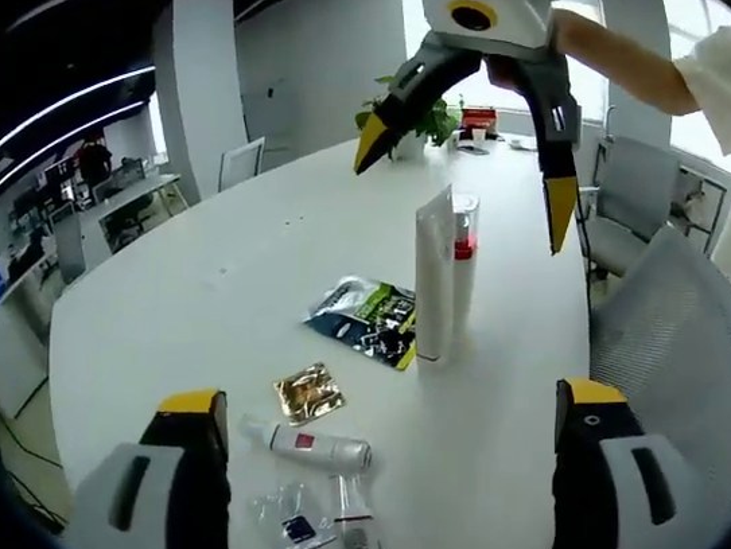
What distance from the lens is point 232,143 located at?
2.51 meters

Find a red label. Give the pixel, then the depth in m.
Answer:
(304, 442), 0.206 m

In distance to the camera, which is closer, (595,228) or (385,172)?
(385,172)

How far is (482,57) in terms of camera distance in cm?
15.4

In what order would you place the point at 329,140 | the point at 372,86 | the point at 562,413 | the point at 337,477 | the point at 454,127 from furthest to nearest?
1. the point at 329,140
2. the point at 372,86
3. the point at 454,127
4. the point at 337,477
5. the point at 562,413

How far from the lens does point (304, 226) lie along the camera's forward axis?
23.99 inches

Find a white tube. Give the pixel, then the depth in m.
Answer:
(434,279), 0.202 m

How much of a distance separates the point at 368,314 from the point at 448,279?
0.16 meters

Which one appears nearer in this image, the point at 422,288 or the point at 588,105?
the point at 422,288

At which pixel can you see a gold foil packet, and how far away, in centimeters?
[308,392], 27.9 centimeters

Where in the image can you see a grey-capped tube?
[353, 533]

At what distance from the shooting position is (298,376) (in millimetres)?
297

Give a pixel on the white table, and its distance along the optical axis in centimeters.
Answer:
[194,284], 47.4 centimeters

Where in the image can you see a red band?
[463,245]

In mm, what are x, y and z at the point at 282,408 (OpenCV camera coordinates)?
(-89, 140, 264)

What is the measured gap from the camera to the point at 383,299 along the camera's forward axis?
38.1 centimetres

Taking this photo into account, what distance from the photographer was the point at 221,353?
1.091 ft

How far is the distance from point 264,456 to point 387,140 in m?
0.30

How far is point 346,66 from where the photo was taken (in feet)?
7.42

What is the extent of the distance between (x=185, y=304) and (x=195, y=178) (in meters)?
2.47

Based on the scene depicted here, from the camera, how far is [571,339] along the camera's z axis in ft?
0.89

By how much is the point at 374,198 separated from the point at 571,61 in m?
2.22

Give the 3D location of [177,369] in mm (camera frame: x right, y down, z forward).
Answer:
(-258, 132, 309)
